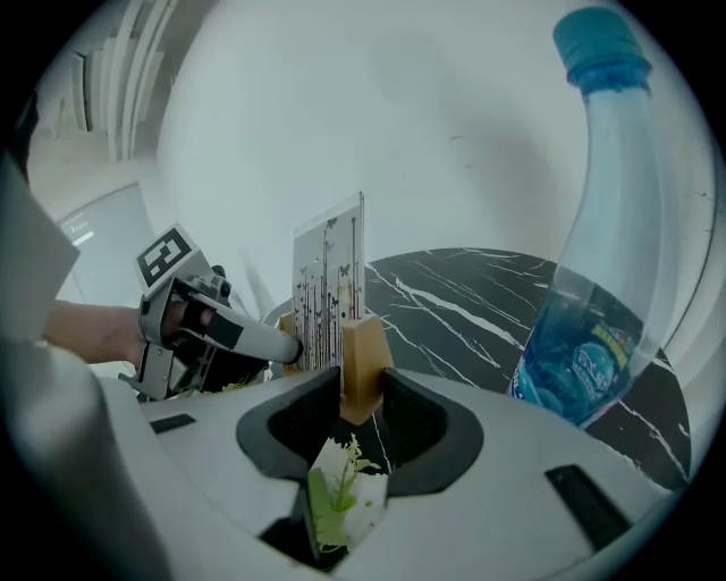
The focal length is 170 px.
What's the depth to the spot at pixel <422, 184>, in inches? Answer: 15.9 inches
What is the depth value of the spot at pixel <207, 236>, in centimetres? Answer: 111.5 centimetres
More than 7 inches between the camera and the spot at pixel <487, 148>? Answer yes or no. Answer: yes
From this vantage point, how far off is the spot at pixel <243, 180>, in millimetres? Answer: 654 millimetres
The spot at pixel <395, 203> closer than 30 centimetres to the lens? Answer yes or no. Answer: no
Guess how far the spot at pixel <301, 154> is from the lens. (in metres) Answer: 0.489 metres
